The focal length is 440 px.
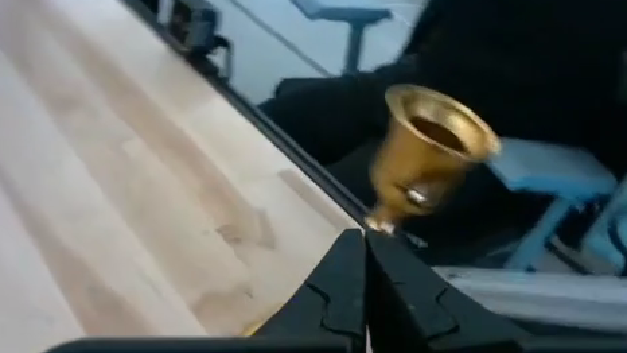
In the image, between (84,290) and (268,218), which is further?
(268,218)

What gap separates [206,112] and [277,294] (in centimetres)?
13.8

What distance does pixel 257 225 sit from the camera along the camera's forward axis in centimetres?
24.1

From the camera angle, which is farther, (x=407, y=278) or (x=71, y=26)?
(x=71, y=26)

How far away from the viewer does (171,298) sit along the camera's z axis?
0.646 ft

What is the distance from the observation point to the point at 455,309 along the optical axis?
66 millimetres

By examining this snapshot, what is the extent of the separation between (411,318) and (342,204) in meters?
0.210

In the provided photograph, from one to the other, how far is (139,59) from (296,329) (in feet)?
0.967

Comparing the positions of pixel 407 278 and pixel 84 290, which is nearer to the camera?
pixel 407 278

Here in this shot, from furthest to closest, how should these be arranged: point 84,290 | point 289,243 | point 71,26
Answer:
point 71,26 → point 289,243 → point 84,290

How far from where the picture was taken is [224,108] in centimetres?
30.1

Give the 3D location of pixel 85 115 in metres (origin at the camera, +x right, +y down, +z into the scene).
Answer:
(-0.133, -0.036, 0.256)

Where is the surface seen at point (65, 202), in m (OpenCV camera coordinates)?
(-0.120, 0.013, 0.213)

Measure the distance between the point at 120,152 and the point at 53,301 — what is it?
9.1 centimetres

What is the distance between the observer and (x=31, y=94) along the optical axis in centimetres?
25.3

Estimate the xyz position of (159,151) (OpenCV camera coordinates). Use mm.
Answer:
(-90, -15, 255)

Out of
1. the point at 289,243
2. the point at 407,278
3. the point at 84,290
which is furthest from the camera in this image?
the point at 289,243

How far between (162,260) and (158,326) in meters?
0.033

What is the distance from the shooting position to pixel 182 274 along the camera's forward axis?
20.6cm

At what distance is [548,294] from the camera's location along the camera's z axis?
0.250 m

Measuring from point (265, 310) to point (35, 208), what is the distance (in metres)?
0.118

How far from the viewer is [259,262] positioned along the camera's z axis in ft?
0.737

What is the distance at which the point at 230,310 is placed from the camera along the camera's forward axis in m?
0.201
